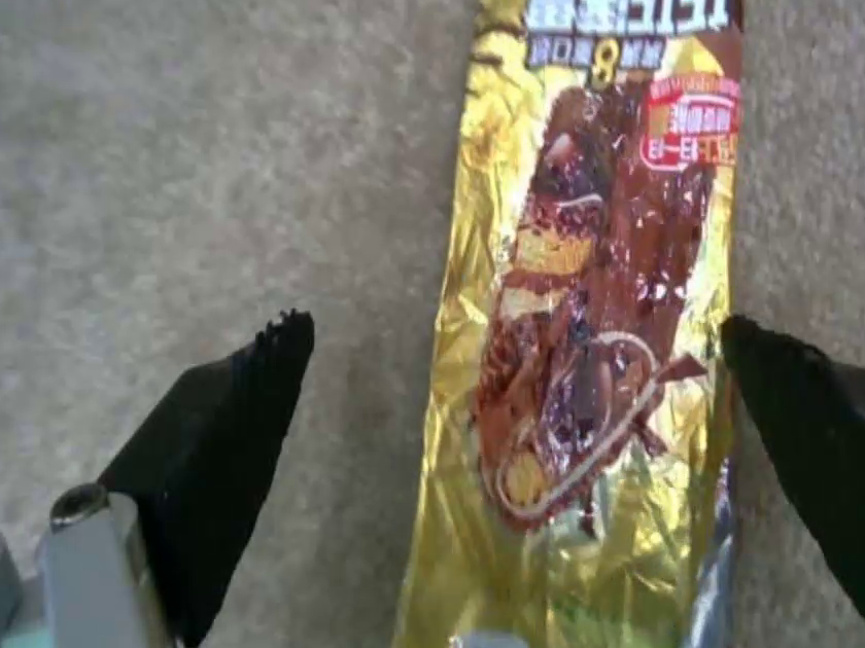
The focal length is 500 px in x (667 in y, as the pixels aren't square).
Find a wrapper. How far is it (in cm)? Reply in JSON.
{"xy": [572, 535], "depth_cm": 11.5}
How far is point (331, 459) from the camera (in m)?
0.139
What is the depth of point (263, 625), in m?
0.132
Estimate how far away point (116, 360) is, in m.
0.155
